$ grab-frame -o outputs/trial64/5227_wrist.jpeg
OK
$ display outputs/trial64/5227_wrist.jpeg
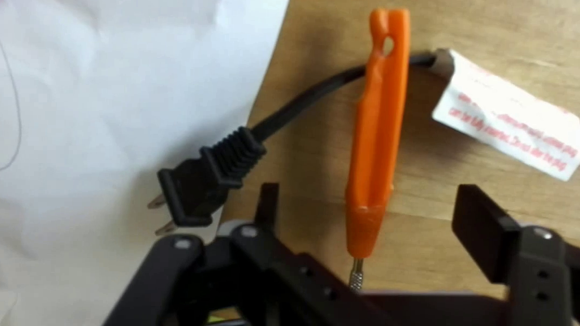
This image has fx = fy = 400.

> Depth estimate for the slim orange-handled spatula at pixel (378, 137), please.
Close to 14.6 cm.
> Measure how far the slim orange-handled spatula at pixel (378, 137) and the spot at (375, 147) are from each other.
It's about 0.4 cm.
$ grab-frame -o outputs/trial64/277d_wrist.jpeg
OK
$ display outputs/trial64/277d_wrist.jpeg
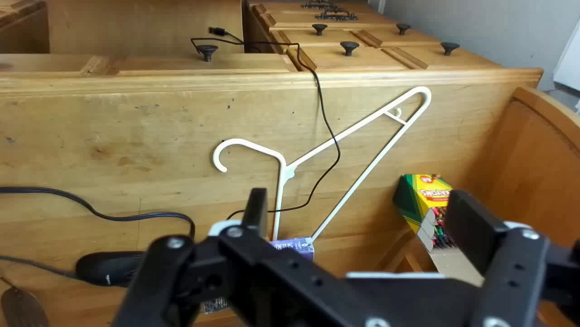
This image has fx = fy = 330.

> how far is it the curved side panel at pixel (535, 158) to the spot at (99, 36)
Close to 81.1 cm.
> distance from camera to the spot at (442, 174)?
I'd say 58.6 cm.
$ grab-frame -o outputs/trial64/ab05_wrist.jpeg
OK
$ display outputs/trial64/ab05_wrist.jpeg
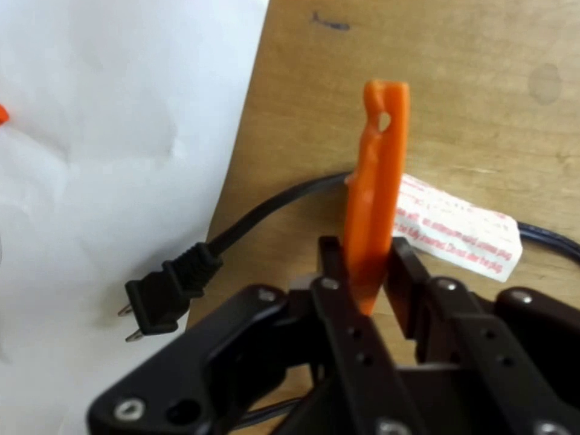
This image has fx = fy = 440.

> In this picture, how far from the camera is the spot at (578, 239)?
The spot at (578, 239) sits about 21.9 cm away.
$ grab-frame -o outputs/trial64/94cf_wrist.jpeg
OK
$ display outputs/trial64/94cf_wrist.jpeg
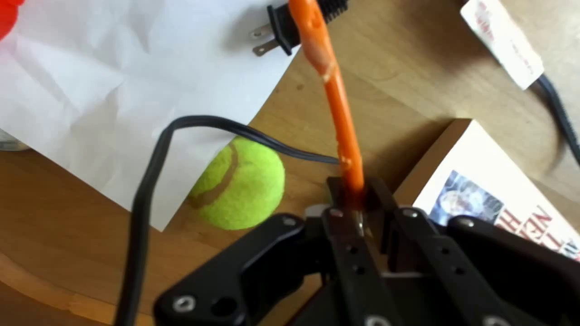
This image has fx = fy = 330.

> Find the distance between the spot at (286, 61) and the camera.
It's 21.0 cm away.
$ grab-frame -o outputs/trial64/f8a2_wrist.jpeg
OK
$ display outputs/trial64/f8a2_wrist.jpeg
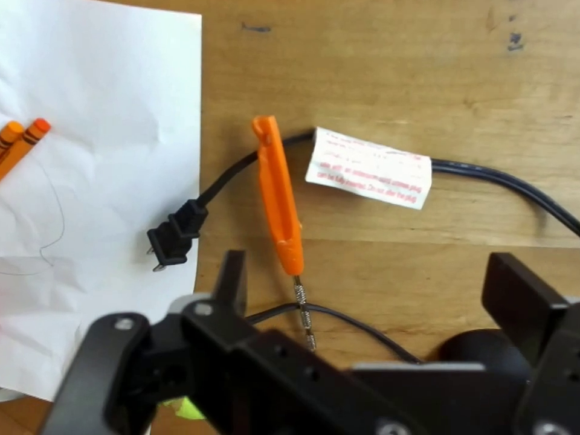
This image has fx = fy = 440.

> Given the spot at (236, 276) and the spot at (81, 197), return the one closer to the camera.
The spot at (236, 276) is closer to the camera.
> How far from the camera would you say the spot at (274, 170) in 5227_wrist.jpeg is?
17.5 cm, roughly.
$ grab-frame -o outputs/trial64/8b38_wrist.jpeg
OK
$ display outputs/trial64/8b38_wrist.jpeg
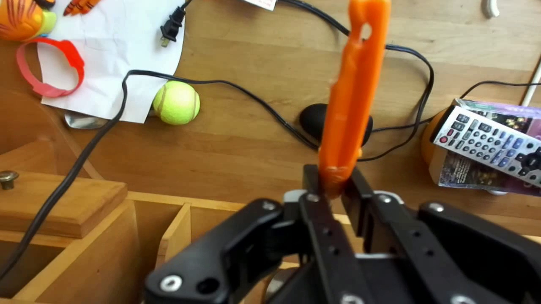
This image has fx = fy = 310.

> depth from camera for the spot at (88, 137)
51.5 cm or so.
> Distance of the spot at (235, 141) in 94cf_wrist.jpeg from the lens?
It's roughly 19.4 cm from the lens.
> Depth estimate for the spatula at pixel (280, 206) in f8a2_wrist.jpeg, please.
24.7 cm from the camera.
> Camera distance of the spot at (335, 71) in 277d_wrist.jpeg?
It's 45.1 cm away.
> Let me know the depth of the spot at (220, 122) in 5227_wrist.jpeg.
Roughly 15.5 cm.
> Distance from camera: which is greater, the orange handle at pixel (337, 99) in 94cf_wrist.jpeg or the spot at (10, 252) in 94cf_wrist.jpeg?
It would be the spot at (10, 252) in 94cf_wrist.jpeg.
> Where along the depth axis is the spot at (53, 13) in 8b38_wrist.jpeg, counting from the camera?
I'd say 43.8 cm.
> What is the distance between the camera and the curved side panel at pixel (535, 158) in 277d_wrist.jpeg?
I'd estimate 50.5 cm.
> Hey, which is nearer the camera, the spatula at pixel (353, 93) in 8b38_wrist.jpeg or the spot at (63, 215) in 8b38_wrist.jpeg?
The spatula at pixel (353, 93) in 8b38_wrist.jpeg sits closer.
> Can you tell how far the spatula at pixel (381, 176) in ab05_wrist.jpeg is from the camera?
It's 14.4 cm away.
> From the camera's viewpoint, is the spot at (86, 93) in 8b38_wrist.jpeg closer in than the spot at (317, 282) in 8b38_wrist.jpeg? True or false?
False.
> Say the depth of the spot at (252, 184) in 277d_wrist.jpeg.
It's roughly 51.0 cm from the lens.
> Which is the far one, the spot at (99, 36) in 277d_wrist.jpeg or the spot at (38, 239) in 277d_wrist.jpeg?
The spot at (99, 36) in 277d_wrist.jpeg is the farther one.
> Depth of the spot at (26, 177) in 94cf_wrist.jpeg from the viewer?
About 24.3 cm.
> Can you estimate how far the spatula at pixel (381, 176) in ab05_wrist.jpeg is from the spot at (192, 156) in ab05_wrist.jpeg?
It comes to 7.3 cm.
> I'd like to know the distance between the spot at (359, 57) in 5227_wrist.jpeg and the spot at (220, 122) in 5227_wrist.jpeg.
I'd say 6.0 cm.
